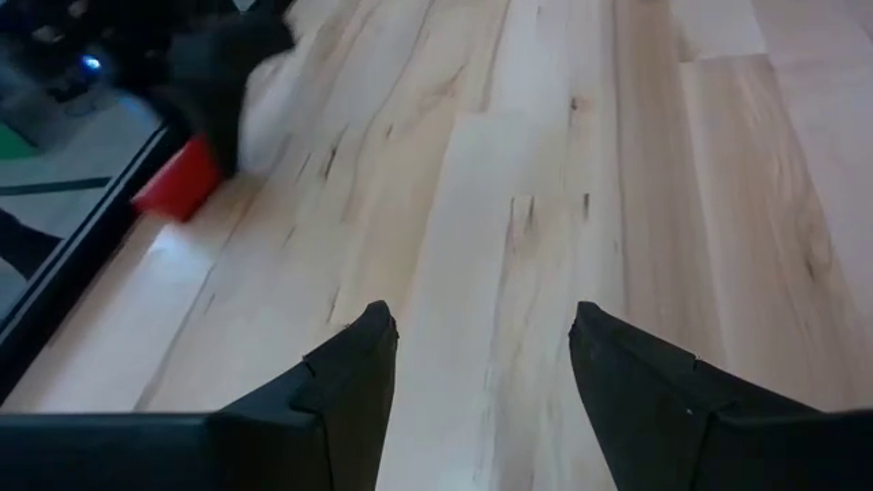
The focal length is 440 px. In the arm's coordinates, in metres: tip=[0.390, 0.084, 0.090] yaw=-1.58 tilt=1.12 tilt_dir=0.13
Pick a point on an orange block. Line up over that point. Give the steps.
Orange block: at (180, 188)
Where the gripper would land: (528, 435)
Offset right in the image ≈ -0.202 m
Offset up in the image ≈ 0.168 m
Image right, in the arm's axes = (cos(yaw), sin(yaw)) = (cos(-1.58), sin(-1.58)) = (-0.009, -1.000)
Image up, in the arm's axes = (-sin(yaw), cos(yaw)) = (1.000, -0.009)
Move = offset right × image right + offset up × image up = -0.202 × (-0.009, -1.000) + 0.168 × (1.000, -0.009) = (0.170, 0.200) m
New position = tip + move = (0.390, 0.084) + (0.170, 0.200) = (0.560, 0.284) m
Distance to move = √(0.170² + 0.200²) = 0.262 m
Lined up to begin with (within 0.02 m)? 0.262 ≥ 0.02, so no
